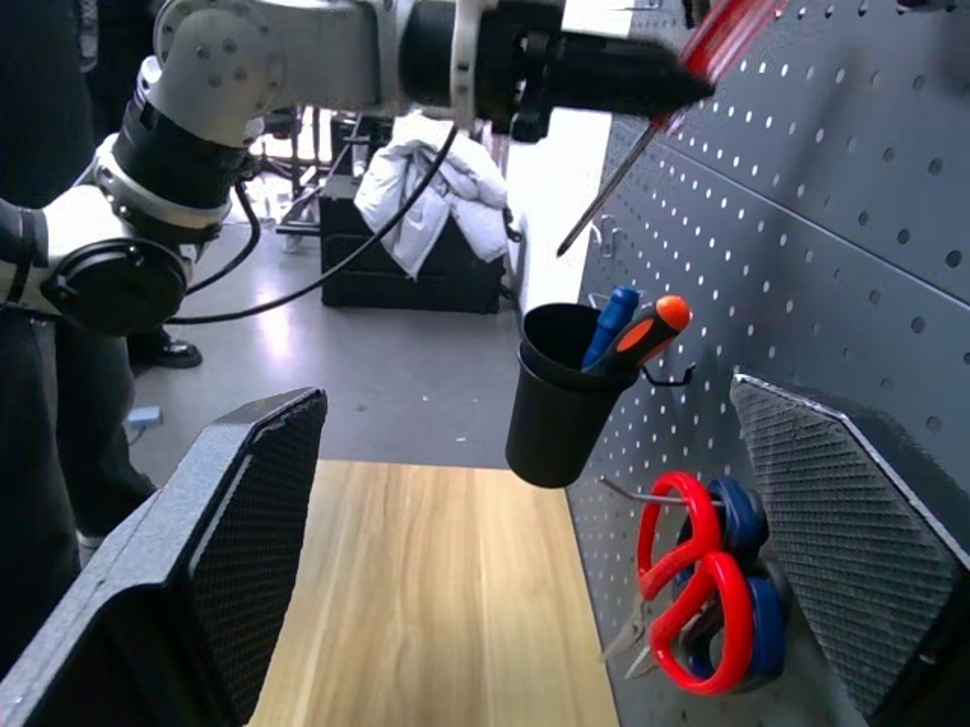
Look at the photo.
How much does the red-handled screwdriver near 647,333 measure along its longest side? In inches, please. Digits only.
2.5

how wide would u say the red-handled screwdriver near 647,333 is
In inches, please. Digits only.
0.9

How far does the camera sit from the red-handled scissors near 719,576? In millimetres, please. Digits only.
251

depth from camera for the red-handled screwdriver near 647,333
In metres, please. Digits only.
0.345

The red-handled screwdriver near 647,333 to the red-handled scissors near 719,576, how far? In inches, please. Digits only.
5.6

